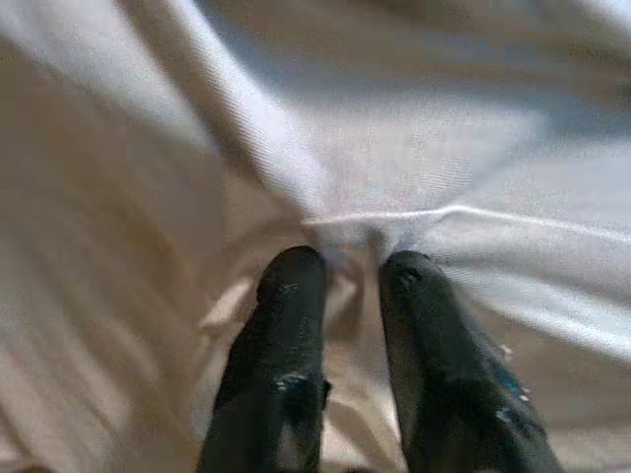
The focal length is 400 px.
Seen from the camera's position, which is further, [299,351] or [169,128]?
[169,128]

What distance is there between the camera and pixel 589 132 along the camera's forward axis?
8.8cm

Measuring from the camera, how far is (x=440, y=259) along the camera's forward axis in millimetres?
96

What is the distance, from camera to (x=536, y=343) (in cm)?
10.1

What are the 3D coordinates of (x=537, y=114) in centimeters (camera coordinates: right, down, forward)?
(4.8, -2.7, 8.8)

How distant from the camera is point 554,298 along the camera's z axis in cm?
9.9

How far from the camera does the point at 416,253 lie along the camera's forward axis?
0.092 m

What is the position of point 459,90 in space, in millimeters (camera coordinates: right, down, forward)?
(31, -32, 87)

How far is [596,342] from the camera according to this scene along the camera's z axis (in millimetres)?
99

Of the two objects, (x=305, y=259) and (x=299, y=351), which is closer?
(x=299, y=351)

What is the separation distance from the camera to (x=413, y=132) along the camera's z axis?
9.0 cm

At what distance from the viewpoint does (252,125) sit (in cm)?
8.6

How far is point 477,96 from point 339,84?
0.099ft

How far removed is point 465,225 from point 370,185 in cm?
2.5

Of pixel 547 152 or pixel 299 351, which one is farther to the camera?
pixel 547 152

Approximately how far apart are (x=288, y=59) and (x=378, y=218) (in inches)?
1.57

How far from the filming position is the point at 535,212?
9.4 centimetres

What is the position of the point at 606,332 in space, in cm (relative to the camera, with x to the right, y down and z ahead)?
(7.1, 2.4, 9.9)

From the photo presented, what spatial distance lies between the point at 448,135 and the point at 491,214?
0.070ft

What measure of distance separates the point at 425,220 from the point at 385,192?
1.1cm

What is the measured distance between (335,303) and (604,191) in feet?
0.221
